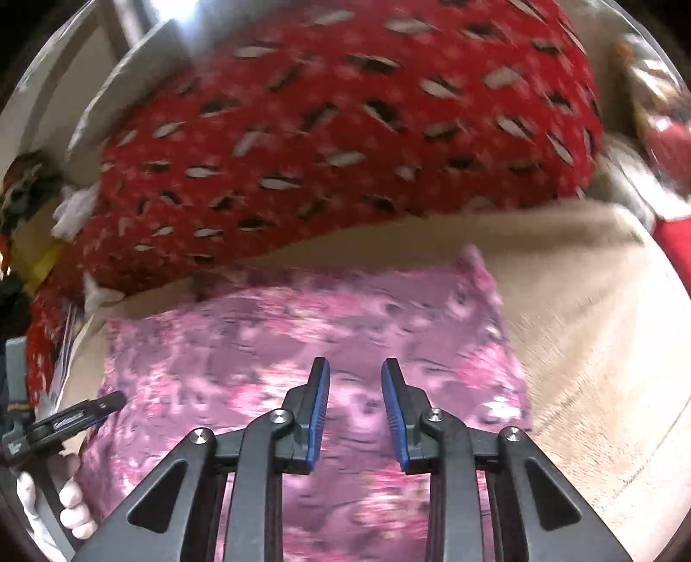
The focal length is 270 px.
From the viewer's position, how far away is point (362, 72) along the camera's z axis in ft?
0.624

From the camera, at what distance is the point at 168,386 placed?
17.2 centimetres

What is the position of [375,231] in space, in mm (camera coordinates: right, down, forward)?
(22, -56, 234)

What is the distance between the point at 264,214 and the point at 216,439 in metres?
0.295

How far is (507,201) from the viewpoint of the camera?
272mm

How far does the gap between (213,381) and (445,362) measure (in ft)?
0.513

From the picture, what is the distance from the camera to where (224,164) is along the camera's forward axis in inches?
10.37

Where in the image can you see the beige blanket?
(605, 346)

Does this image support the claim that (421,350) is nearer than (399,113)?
Yes

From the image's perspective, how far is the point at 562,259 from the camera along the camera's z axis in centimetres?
15.6

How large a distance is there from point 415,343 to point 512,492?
0.106m

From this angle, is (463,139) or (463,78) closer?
(463,78)

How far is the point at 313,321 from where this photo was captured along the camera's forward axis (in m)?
0.179

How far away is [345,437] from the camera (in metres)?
0.121

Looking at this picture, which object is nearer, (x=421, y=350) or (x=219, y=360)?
(x=421, y=350)

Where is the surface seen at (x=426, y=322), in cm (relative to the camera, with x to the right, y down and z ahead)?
(4.6, 1.8, 15.7)

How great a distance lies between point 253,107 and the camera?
8.52 inches

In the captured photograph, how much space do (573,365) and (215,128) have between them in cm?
38.5
